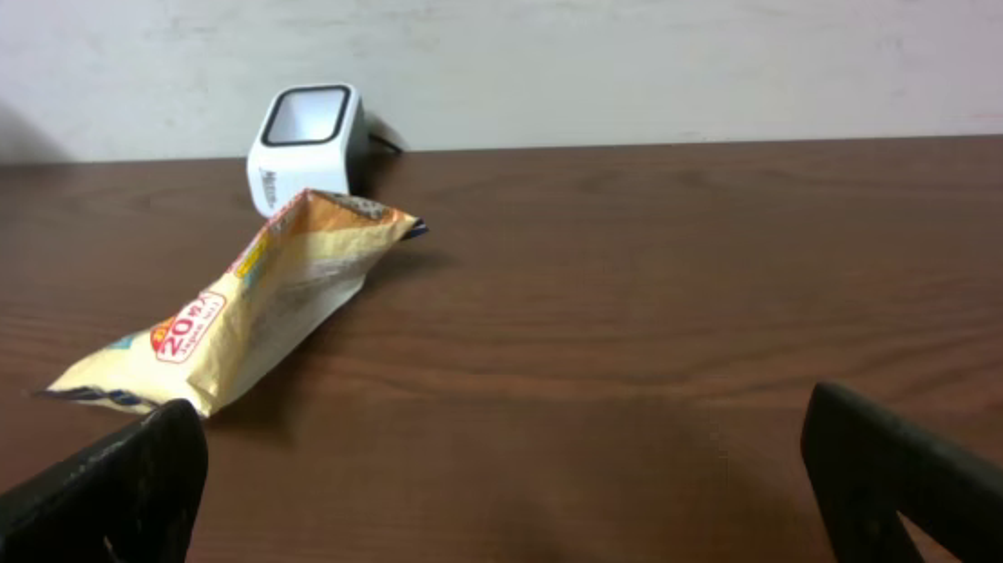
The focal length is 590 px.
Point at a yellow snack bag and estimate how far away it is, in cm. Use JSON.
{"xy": [201, 355], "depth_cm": 28.0}
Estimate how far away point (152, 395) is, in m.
0.277
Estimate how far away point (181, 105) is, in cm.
64.4
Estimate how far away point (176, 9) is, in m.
0.589
